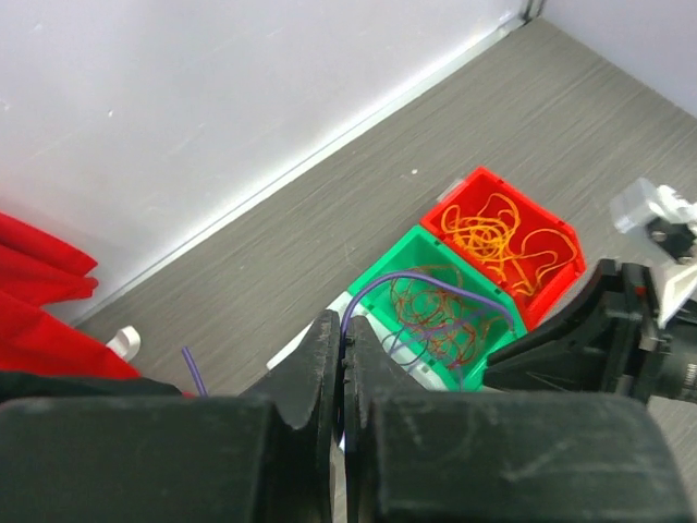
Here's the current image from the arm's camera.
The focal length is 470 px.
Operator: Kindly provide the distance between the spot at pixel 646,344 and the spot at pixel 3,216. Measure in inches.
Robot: roughly 20.7 in
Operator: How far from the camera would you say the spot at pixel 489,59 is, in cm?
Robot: roughly 79.0 cm
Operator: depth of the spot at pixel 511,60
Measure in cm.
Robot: roughly 78.7 cm
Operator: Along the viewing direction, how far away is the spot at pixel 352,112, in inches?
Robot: roughly 28.6 in
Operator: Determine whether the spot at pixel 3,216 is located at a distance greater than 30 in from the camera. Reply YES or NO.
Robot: NO
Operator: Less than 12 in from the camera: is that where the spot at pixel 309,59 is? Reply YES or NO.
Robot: NO
